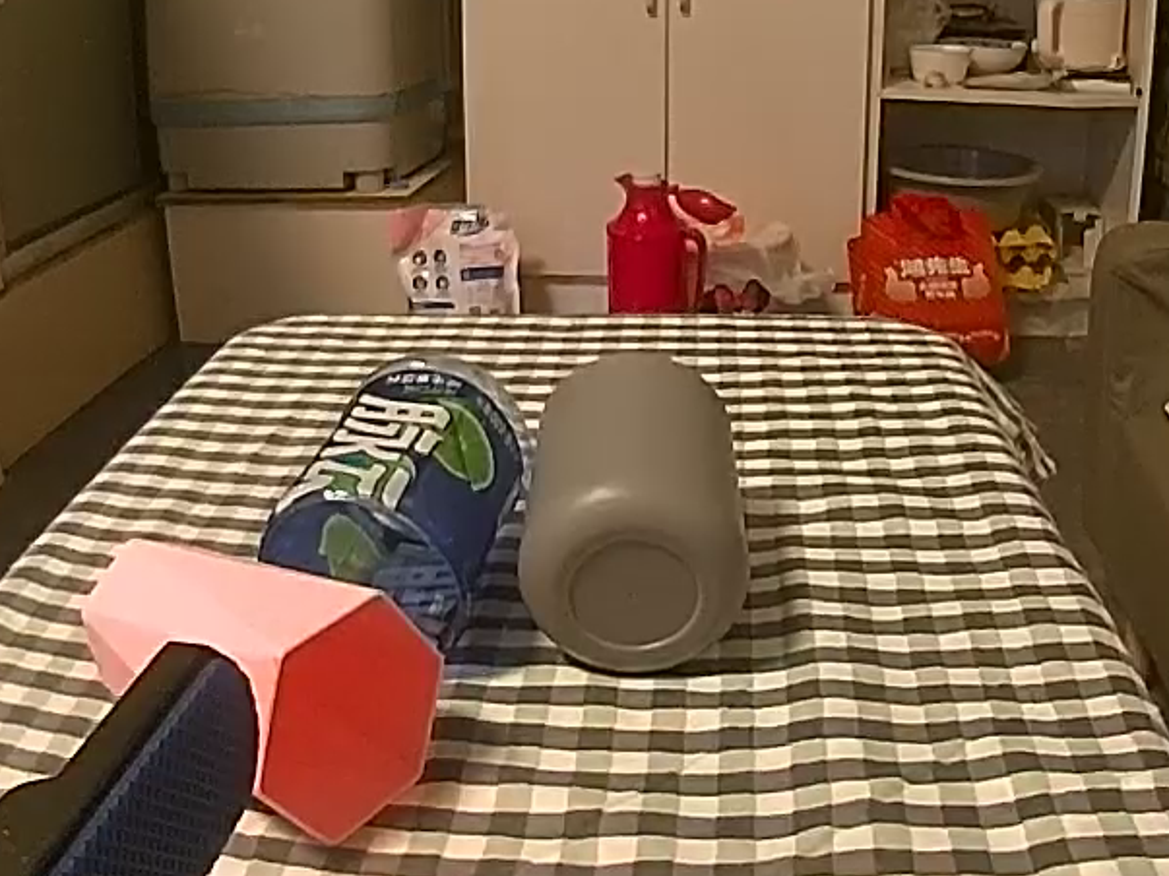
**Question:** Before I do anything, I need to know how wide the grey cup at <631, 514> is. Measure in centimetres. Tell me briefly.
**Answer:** About 6.4 cm, judging by the image.

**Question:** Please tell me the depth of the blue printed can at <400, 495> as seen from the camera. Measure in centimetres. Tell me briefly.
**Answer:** 33.0 cm from the camera.

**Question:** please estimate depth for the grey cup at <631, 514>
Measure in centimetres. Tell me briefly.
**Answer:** Close to 33.7 cm.

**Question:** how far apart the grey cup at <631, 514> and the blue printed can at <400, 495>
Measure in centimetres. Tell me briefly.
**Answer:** approx 6.7 cm

